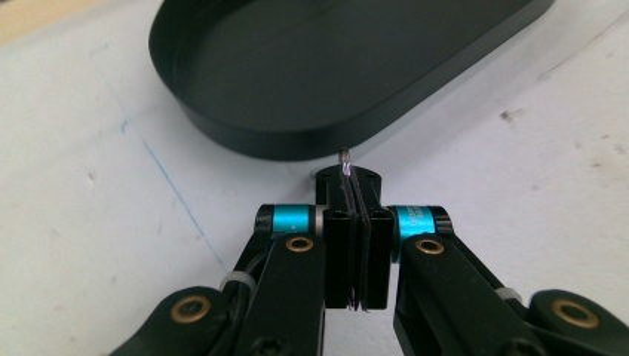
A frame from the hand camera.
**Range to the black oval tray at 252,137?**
15.3 centimeters

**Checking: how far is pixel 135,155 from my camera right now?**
17.9 centimeters

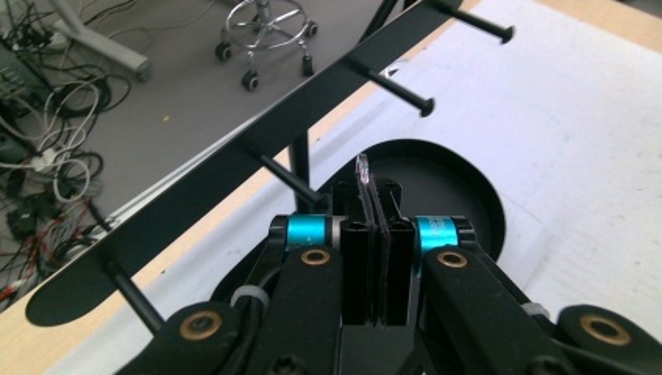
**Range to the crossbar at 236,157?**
13.4 centimeters

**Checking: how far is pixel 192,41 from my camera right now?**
150.4 centimeters

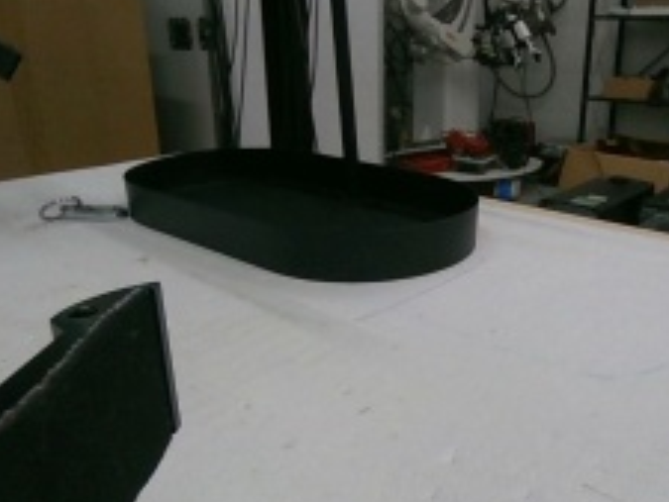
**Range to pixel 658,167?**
235.1 centimeters

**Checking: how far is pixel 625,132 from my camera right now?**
320.5 centimeters

